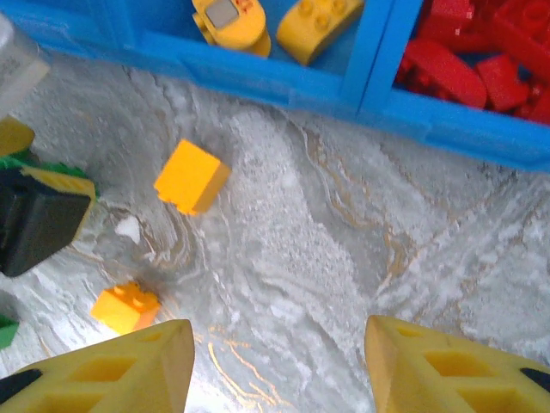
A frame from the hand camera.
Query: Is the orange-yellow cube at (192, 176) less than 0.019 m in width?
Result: no
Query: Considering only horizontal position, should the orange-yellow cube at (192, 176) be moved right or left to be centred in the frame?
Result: right
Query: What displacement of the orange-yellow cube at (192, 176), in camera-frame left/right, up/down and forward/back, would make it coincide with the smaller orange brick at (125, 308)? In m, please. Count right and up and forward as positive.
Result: -0.04, -0.09, 0.00
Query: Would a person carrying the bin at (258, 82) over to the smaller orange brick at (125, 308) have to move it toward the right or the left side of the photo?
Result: left
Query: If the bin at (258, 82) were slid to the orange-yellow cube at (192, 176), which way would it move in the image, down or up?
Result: down
